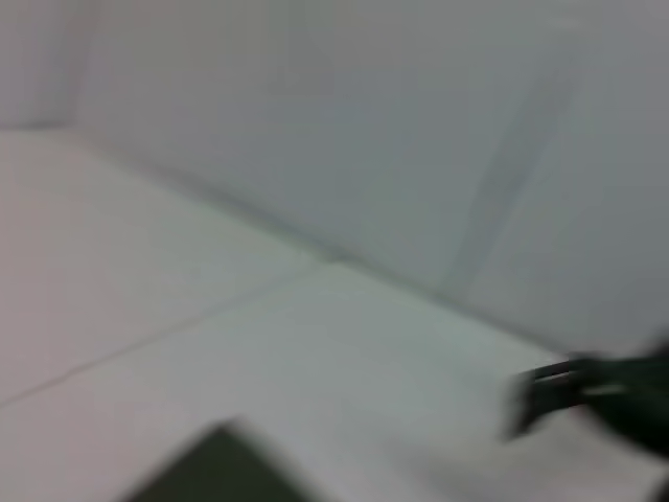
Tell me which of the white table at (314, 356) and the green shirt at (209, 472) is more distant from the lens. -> The white table.
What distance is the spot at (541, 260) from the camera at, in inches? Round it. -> Approx. 33 inches.
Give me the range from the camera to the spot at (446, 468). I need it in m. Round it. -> Approx. 0.52 metres.
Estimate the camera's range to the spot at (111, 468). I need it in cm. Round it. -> Approx. 42 centimetres.
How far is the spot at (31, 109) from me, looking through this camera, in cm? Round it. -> Approx. 105 centimetres.
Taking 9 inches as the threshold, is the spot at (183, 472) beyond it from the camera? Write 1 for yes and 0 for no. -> 1
